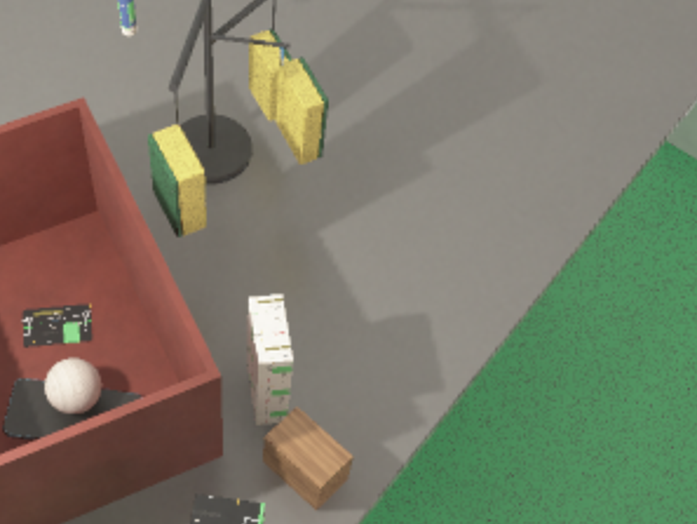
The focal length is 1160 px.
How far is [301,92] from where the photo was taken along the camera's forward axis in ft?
4.527

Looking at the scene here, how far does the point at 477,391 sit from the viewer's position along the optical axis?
7.241 ft

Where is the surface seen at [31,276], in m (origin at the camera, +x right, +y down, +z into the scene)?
(-0.410, 0.018, 1.485)

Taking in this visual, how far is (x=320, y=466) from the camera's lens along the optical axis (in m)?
1.307

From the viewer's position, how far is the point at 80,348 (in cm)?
143.7

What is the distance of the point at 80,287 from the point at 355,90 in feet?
1.629

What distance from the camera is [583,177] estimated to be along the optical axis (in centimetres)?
164.6

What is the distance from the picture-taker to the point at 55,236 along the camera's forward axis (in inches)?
59.84

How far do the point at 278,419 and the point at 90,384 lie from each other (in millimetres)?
230

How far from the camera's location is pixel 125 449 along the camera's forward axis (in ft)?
4.050

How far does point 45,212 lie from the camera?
149.4 centimetres

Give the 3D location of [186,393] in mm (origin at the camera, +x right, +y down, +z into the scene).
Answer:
(-168, 136, 1191)
